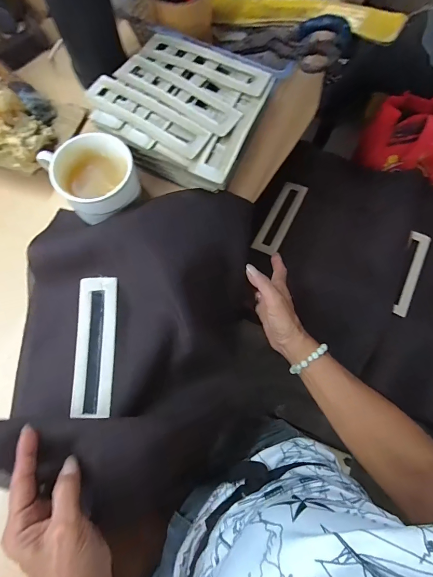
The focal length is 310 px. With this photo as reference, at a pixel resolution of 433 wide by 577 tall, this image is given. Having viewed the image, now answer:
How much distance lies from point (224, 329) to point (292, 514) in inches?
8.80

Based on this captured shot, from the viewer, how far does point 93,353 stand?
0.34 meters

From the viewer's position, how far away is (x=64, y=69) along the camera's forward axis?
44.7 centimetres

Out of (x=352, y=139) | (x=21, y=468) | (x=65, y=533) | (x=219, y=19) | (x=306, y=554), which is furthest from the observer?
(x=352, y=139)

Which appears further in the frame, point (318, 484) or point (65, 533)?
point (318, 484)

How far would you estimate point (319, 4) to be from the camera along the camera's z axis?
1.304ft

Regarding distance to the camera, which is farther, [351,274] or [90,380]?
[351,274]

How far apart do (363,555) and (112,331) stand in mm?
277

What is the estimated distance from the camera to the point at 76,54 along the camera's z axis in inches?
15.52

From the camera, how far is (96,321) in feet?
1.13

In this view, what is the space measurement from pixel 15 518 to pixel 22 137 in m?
0.39

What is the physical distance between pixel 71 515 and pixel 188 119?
0.38 m

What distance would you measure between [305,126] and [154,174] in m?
0.29

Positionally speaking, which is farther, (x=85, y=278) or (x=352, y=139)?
(x=352, y=139)

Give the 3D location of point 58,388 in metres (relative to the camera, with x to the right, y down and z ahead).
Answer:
(-0.164, 0.104, 0.326)

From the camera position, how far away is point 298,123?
1.642 ft

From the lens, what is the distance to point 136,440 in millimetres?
333

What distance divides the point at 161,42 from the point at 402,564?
525mm

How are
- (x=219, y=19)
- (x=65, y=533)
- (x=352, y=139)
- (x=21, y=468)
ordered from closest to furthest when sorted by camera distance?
1. (x=65, y=533)
2. (x=21, y=468)
3. (x=219, y=19)
4. (x=352, y=139)

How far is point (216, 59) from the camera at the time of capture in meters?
0.38

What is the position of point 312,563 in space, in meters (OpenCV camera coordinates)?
(0.054, 0.156, 0.178)

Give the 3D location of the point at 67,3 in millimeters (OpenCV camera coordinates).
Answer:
(-167, -321, 353)

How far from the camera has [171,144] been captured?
0.34m
